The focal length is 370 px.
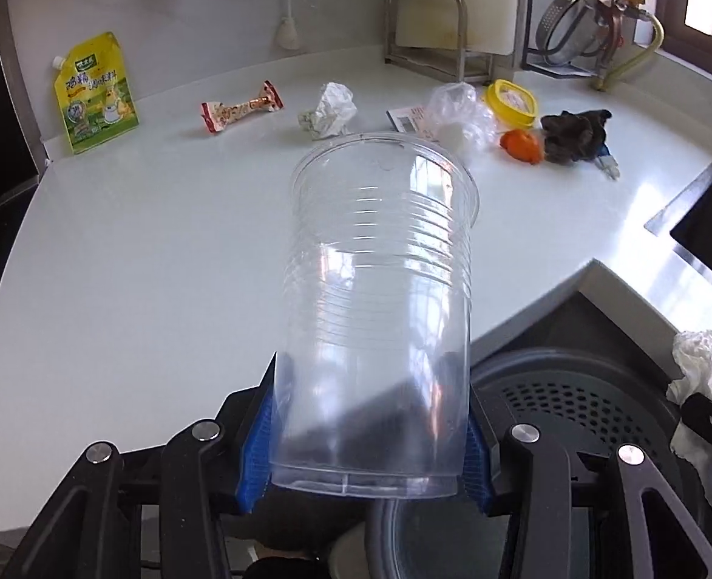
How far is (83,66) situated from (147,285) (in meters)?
0.472

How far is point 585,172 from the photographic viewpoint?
339mm

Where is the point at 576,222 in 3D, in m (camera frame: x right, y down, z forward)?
(0.191, -0.056, 0.278)

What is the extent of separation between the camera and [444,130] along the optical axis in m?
0.341

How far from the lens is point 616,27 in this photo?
362 millimetres

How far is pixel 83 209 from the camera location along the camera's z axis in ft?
1.074

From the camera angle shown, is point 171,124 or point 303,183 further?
point 171,124

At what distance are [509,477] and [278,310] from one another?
17.8 centimetres

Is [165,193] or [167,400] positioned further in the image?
[165,193]

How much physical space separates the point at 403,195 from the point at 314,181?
0.027 m

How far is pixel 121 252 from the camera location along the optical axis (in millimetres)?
270

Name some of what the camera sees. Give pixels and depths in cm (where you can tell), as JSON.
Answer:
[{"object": "clear cup", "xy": [378, 298]}, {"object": "yellow pouch", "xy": [96, 94], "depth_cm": 42.6}]

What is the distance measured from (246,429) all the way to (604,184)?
40.6cm

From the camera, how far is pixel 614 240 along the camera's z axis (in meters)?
0.260

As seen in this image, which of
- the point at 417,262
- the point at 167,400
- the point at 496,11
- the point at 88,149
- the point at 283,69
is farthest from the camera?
the point at 283,69

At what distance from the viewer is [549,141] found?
0.356 m

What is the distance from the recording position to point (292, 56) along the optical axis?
575 millimetres

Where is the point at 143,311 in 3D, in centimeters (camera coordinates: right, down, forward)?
(-14.6, 1.7, 22.6)
